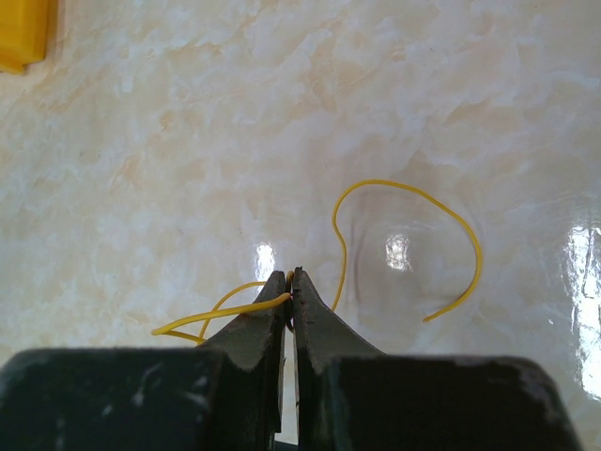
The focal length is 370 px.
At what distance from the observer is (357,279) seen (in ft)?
0.65

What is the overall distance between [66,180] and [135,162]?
0.276 ft

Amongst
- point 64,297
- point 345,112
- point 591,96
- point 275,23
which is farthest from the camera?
point 64,297

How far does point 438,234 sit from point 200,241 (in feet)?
0.49

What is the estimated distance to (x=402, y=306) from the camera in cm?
18.8

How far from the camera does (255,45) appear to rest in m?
0.24

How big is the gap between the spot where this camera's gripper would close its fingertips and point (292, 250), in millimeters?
68

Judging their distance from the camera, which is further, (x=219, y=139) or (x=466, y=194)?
(x=219, y=139)

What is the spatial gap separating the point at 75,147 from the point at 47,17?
136 mm

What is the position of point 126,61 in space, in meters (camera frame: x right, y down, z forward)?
(-0.139, -0.133, 0.290)

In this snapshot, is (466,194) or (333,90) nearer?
(466,194)

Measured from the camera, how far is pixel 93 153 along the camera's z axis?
0.30 metres

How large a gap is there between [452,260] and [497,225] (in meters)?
0.03

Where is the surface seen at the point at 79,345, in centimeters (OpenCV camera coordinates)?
(-17.7, 9.3, 29.2)

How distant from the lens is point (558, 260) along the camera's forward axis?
0.527ft

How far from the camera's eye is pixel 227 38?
24.8cm

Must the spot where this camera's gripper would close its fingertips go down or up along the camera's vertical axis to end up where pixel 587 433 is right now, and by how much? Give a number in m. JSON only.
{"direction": "down", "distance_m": 0.065}

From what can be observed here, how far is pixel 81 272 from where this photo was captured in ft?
0.97

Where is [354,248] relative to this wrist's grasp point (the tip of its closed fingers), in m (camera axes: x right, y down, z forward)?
(0.033, -0.009, 0.052)

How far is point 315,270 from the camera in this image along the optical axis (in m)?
0.21

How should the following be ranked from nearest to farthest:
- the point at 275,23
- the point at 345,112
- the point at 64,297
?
1. the point at 345,112
2. the point at 275,23
3. the point at 64,297

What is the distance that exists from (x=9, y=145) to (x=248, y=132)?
27.7 centimetres

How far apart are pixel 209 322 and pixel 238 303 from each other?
0.03 metres

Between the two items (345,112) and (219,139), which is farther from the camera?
(219,139)

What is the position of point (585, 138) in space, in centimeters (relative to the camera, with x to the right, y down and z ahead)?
(12.5, -3.9, 15.9)

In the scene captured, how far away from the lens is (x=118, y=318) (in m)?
0.28

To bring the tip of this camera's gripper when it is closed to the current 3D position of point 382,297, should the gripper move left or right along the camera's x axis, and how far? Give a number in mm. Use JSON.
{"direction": "right", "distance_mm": 47}
